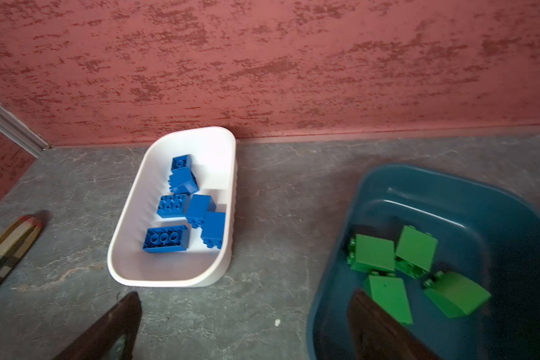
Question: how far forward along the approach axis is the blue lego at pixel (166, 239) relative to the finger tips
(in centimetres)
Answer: 18.9

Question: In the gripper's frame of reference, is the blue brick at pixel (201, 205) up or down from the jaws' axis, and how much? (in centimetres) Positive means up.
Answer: -8.8

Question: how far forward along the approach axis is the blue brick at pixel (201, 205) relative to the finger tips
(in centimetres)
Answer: 21.6

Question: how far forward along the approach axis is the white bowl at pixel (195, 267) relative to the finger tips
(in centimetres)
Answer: 16.2

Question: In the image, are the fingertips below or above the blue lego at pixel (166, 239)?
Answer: below

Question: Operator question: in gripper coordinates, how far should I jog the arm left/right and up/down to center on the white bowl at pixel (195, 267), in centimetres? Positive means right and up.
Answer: [-6.3, -15.1]

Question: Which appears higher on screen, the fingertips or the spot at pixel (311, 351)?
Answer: the fingertips

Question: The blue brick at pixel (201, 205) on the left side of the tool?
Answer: yes

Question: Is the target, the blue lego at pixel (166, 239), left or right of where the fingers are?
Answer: left

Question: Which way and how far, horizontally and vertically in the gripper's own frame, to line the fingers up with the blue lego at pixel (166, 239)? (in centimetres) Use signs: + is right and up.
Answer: [-10.9, -12.6]

